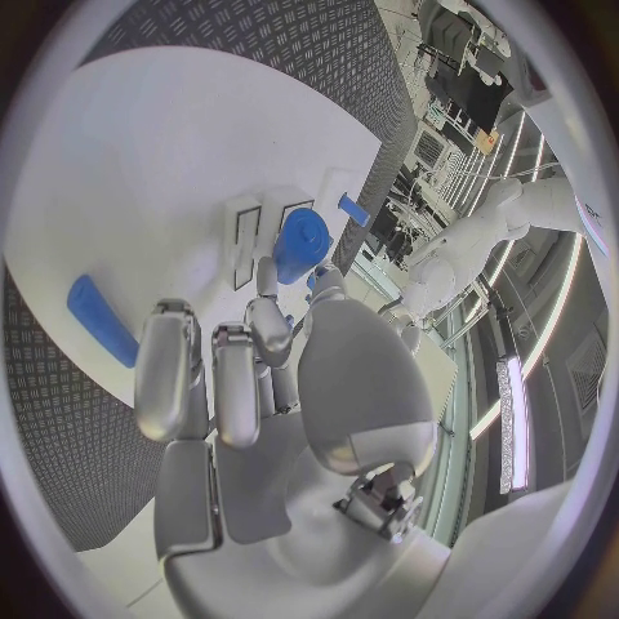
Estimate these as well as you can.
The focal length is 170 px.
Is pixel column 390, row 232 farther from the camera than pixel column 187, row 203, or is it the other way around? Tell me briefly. Pixel column 390, row 232, by depth.
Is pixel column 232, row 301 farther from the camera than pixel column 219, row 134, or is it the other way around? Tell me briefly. Pixel column 232, row 301, by depth.
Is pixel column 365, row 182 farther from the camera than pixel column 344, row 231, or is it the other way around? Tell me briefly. Pixel column 344, row 231, by depth.
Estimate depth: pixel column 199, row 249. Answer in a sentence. I'd say 9.1 cm.
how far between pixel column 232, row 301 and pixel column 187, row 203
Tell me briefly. Around 9.1 cm, point to point.
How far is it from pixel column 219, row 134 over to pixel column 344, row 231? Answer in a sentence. It's about 31.8 cm.
